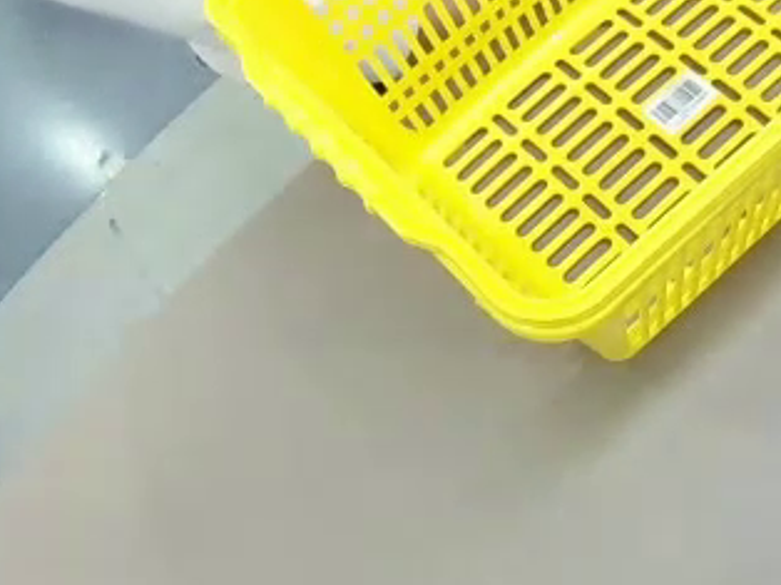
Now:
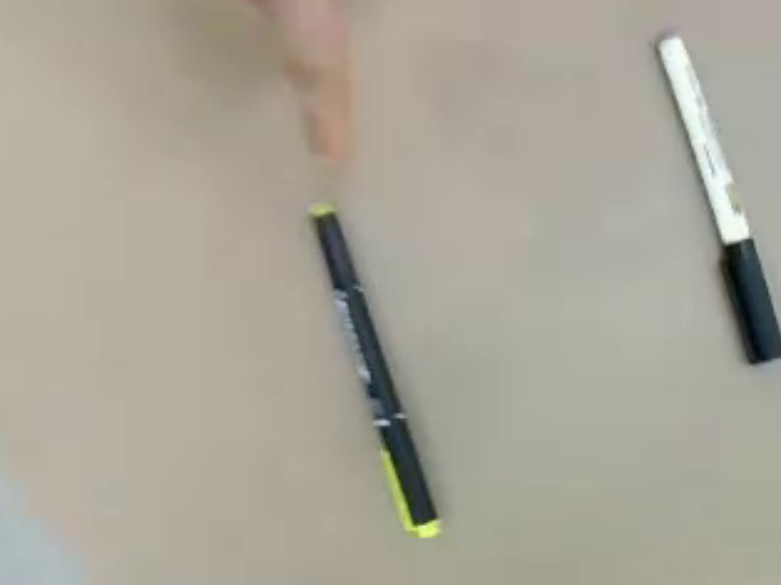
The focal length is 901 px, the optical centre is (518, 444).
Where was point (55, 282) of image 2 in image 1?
out of view
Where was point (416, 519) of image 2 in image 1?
out of view
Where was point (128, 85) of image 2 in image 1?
out of view
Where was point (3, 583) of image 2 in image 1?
out of view
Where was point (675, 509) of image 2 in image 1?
out of view
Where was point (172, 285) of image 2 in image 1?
out of view
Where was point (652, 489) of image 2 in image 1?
out of view
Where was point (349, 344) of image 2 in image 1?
out of view
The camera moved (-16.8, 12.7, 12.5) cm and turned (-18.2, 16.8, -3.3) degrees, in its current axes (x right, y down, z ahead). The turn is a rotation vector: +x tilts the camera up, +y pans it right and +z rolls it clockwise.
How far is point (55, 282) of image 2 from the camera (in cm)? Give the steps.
Same point in image 1: out of view, so can't triangulate
Depth by eye ≈ 33.2 cm
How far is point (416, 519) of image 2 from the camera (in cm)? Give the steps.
Same point in image 1: out of view, so can't triangulate
Depth by eye ≈ 34.4 cm
